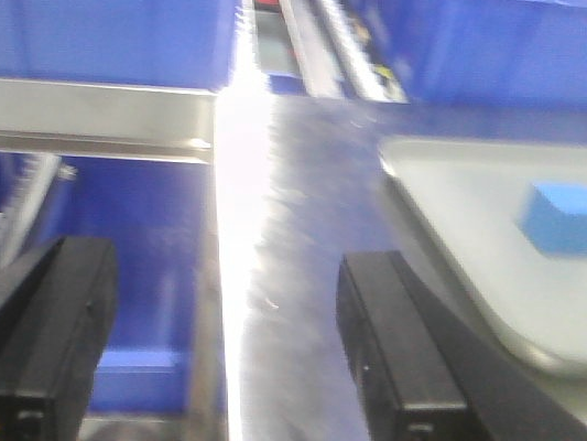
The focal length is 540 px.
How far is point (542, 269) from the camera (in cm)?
34.9
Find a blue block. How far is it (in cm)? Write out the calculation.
Location: (554, 223)
Edges: (553, 182), (553, 253)
Apparent size = 253 - 182 = 71 px
Actual size ≈ 4.7 cm
Distance = focal length × actual size / apparent size = 540 × 4.7 / 71 = 35.7 cm
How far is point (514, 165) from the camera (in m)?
0.48
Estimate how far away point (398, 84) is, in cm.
70.2
